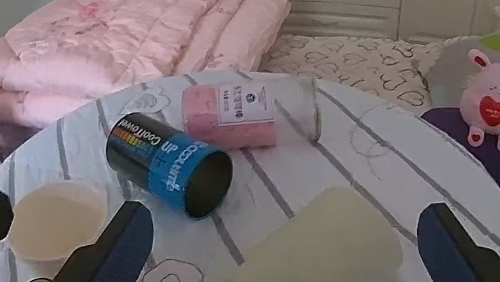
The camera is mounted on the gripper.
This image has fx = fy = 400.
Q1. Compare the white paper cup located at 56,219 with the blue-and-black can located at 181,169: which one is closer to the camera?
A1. the white paper cup

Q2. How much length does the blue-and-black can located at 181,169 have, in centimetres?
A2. ~12.0 centimetres

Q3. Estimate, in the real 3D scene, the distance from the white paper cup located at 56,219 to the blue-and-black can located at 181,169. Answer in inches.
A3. ~4.4 inches

